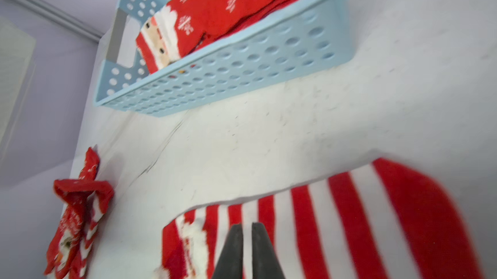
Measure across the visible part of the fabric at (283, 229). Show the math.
Physical size: about 24.7 cm
Edges: (163, 229), (464, 229)
Size in pixels = 464 - 163 = 301 px
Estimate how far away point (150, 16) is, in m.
0.31
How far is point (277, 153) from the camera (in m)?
0.17
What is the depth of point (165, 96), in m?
0.21
